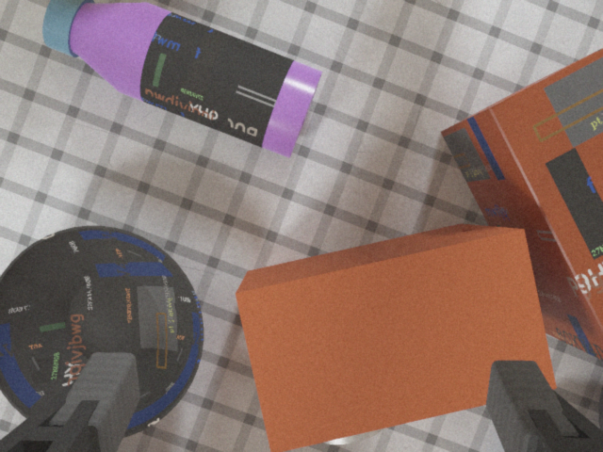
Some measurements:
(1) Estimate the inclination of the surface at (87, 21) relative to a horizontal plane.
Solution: about 22 deg
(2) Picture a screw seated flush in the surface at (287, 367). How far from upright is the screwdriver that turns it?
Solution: about 0 deg
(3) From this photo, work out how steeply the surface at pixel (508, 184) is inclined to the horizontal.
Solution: about 90 deg
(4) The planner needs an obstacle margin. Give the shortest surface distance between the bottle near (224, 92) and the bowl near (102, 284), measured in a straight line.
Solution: about 6.3 cm
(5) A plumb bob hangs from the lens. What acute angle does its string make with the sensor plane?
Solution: about 87 deg
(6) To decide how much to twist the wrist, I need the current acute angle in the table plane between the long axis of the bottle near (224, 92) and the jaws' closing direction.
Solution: about 20 deg
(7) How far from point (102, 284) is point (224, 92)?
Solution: about 12.7 cm
